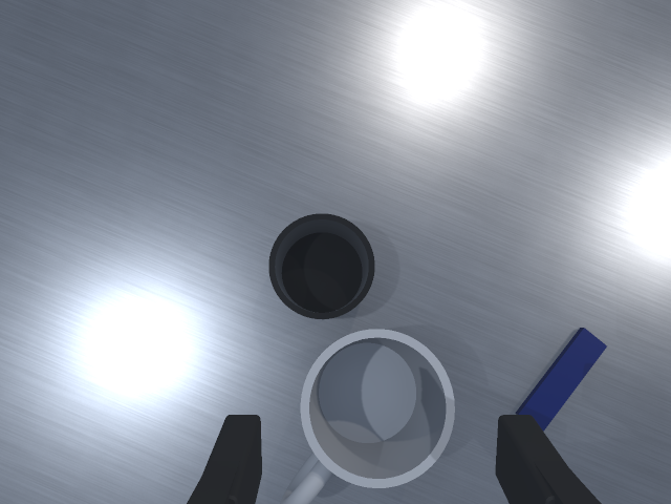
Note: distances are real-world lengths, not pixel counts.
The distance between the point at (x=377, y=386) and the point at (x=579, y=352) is 12.4 centimeters.
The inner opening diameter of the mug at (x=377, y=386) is 6.6 centimeters.
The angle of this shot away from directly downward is 8 deg.
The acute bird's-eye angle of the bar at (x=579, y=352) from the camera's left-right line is 50 deg.
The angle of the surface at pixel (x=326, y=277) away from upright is 90 deg.
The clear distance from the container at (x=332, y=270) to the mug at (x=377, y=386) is 1.1 centimeters.
